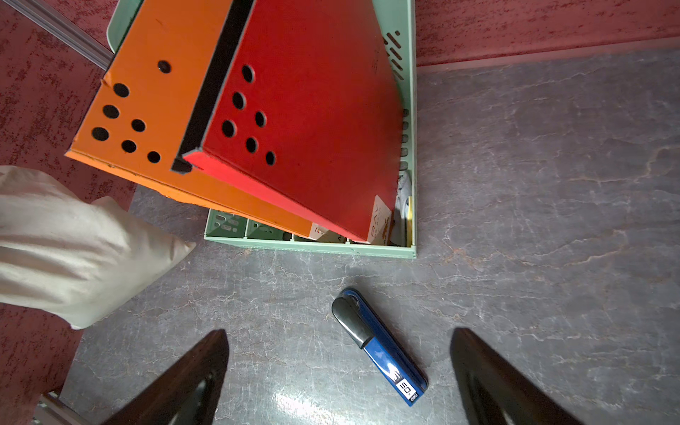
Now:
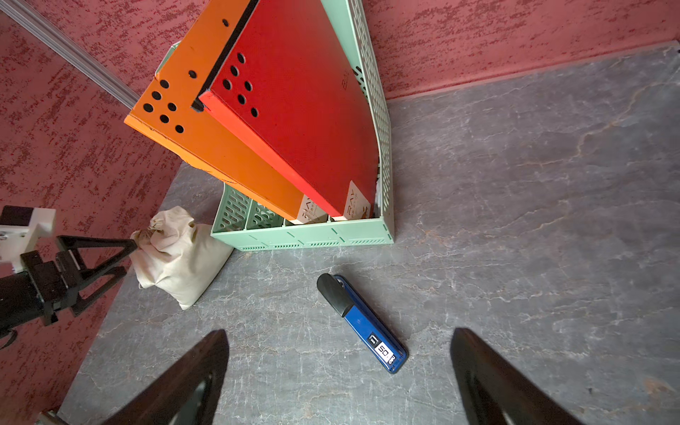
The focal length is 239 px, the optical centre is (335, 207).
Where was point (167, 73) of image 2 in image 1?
[123, 71]
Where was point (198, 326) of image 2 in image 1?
[197, 325]
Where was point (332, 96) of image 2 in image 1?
[362, 89]
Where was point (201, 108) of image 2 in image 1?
[188, 168]
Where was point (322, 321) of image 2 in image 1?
[334, 336]
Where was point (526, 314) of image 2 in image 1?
[560, 356]
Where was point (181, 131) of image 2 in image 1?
[156, 159]
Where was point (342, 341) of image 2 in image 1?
[356, 361]
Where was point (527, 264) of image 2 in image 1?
[567, 300]
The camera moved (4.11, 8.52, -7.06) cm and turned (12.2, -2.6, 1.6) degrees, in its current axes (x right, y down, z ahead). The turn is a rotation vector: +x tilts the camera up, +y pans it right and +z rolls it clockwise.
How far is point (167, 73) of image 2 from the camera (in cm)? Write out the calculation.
In image 1: (123, 71)
Lens distortion: small, but non-square pixels can throw off triangulation
Depth ≈ 24.4 cm
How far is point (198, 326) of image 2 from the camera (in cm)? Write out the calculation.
In image 1: (197, 325)
Lens distortion: small, but non-square pixels can throw off triangulation
Depth ≈ 47.5 cm
